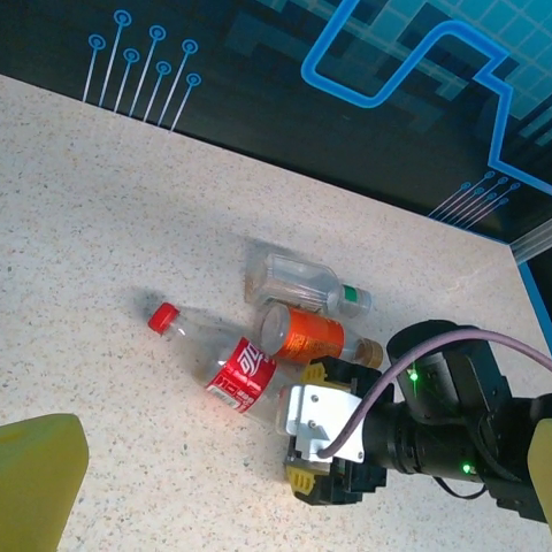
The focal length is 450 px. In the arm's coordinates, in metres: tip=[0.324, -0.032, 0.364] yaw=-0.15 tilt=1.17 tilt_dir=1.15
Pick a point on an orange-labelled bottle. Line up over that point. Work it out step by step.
Orange-labelled bottle: pixel (306, 331)
Going straight down, the gripper lands at: (64, 543)
Offset right in the picture ~ 0.175 m
Offset up in the picture ~ 0.202 m
Picture right, in the arm's axes = (cos(yaw), sin(yaw)) = (cos(-0.15), sin(-0.15)) = (0.989, -0.149)
Picture up, in the arm's axes = (-sin(yaw), cos(yaw)) = (0.149, 0.989)
Move = offset right * picture right + offset up * picture up = 0.175 * (0.989, -0.149) + 0.202 * (0.149, 0.989) = (0.203, 0.174) m
New position = tip + move = (0.324, -0.032) + (0.203, 0.174) = (0.527, 0.142) m
Distance to move = sqrt(0.203**2 + 0.174**2) = 0.267 m
Lined up already (within 0.02 m)? 0.267 >= 0.02, so no
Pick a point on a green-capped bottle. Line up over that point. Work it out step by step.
Green-capped bottle: pixel (300, 283)
Going straight down, the gripper lands at: (64, 543)
Offset right in the picture ~ 0.172 m
Offset up in the picture ~ 0.269 m
Picture right, in the arm's axes = (cos(yaw), sin(yaw)) = (cos(-0.15), sin(-0.15)) = (0.989, -0.149)
Picture up, in the arm's axes = (-sin(yaw), cos(yaw)) = (0.149, 0.989)
Move = offset right * picture right + offset up * picture up = 0.172 * (0.989, -0.149) + 0.269 * (0.149, 0.989) = (0.210, 0.240) m
New position = tip + move = (0.324, -0.032) + (0.210, 0.240) = (0.534, 0.208) m
Distance to move = sqrt(0.210**2 + 0.240**2) = 0.319 m
Lined up already (within 0.02 m)? 0.319 >= 0.02, so no
